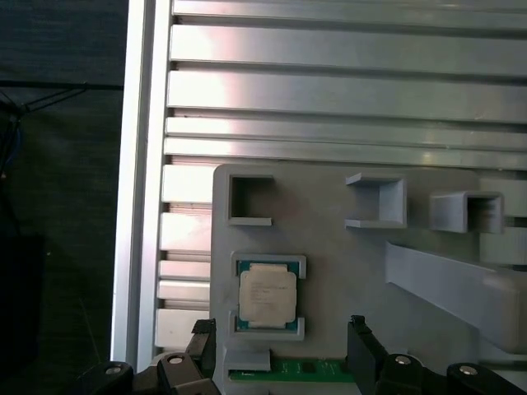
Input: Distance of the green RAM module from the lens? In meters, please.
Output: 0.245 metres
